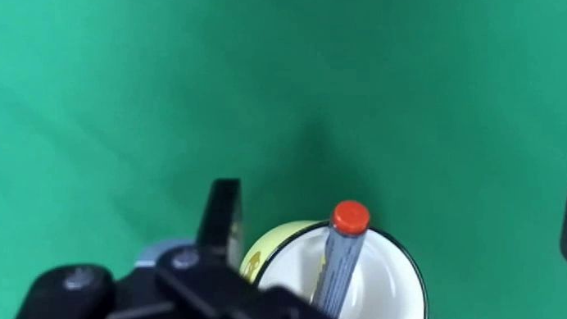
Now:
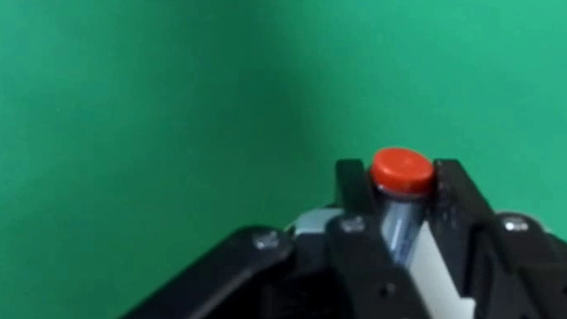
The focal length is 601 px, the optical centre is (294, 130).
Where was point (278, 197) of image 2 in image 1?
[334, 187]
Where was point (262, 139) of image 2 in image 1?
[333, 146]
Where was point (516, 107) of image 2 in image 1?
[544, 148]
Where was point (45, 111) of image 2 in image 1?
[198, 110]
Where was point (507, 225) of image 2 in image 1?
on the gripper
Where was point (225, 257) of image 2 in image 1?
on the gripper
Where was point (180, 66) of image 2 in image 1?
[288, 87]
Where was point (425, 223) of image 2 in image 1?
moved
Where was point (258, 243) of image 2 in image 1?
on the gripper
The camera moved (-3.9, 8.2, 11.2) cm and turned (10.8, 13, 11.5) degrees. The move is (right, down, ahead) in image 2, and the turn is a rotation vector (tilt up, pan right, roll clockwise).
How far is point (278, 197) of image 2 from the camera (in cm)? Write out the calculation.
Same point in image 1: (334, 187)
Lens distortion: small
Without the rotation = (334, 187) rotated by (-10.8, -13, -11.5) degrees = (219, 310)
Parallax in y = 310 - 197 = 113 px
Pixels from centre = 310 - 130 = 180 px
Depth = (focal length × move down - pixels from centre × move ahead) / parallax = (601 × 8.2 - 180 × 11.2) / 113 = (4928.2 - 2016) / 113 = 2912.2 / 113 = 25.8 cm
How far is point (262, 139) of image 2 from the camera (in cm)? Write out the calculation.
Same point in image 1: (333, 146)
Lens distortion: small
Without the rotation = (333, 146) rotated by (-10.8, -13, -11.5) degrees = (210, 267)
Parallax in y = 267 - 139 = 128 px
Pixels from centre = 267 - 130 = 137 px
Depth = (focal length × move down - pixels from centre × move ahead) / parallax = (601 × 8.2 - 137 × 11.2) / 128 = (4928.2 - 1534.4) / 128 = 3393.8 / 128 = 26.5 cm
